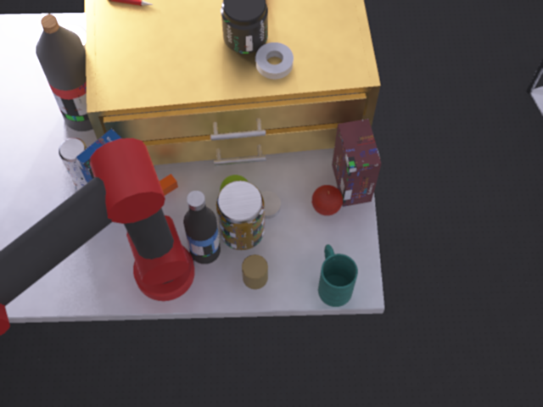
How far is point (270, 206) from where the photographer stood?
1625 mm

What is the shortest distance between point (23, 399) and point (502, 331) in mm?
1442

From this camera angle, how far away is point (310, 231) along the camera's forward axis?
162.0 centimetres

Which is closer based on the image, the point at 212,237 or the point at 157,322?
the point at 212,237

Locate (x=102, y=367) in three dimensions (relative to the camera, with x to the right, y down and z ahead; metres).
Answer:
(-0.503, 0.488, 2.441)

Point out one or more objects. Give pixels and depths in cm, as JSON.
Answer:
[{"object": "bottle", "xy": [64, 70], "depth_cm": 151.9}, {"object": "box", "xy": [355, 162], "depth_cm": 150.0}]

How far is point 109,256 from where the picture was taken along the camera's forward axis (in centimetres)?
159.6

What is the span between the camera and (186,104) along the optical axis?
1.49m

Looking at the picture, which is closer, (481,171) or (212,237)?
(212,237)

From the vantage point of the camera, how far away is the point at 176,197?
5.415 feet

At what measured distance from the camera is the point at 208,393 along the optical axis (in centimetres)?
240.9

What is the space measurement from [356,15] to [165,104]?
410mm

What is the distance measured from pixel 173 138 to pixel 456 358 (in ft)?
4.20

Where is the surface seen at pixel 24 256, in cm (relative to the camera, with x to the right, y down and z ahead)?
(-35.1, 7.5, 116.4)

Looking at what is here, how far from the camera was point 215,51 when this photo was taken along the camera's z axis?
1.54m

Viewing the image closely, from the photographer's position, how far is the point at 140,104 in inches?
58.60

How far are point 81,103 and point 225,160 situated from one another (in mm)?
308

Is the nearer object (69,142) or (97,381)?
(69,142)
